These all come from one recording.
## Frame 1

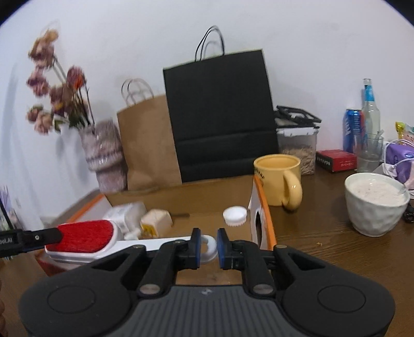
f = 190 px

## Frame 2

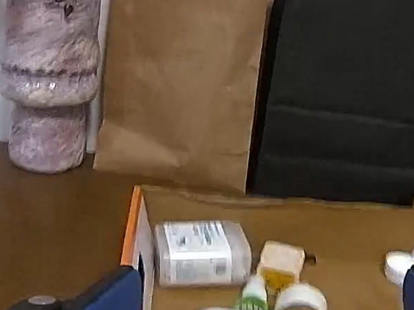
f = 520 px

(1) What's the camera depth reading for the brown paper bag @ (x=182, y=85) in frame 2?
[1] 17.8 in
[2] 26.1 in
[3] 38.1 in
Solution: 2
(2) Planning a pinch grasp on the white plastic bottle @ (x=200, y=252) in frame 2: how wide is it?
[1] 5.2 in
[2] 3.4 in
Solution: 2
